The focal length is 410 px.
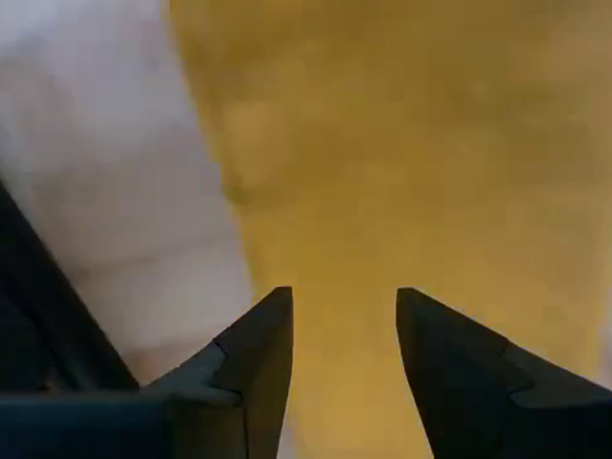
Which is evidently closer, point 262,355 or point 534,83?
point 262,355

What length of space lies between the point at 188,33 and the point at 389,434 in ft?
0.623

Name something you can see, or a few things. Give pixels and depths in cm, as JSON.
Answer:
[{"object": "yellow napkin", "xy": [430, 166], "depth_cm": 13.7}]

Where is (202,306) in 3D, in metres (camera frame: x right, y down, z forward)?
(-0.047, 0.035, 0.186)

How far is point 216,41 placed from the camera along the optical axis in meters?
0.132

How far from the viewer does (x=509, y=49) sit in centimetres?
11.8

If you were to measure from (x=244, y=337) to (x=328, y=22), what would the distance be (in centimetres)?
9.8

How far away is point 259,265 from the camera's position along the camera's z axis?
169mm

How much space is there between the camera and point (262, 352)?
6.8 cm

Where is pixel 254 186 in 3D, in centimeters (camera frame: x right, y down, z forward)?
(-1.9, -1.6, 15.3)

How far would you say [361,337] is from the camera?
0.175m

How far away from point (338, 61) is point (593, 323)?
0.451 ft

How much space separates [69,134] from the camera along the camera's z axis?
161 mm

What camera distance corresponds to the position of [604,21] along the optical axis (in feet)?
0.384

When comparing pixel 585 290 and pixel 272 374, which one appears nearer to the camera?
pixel 272 374

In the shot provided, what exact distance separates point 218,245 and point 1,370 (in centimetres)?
8.5

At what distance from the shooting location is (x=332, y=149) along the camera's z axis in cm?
14.0

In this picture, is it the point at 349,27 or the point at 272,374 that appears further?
the point at 349,27
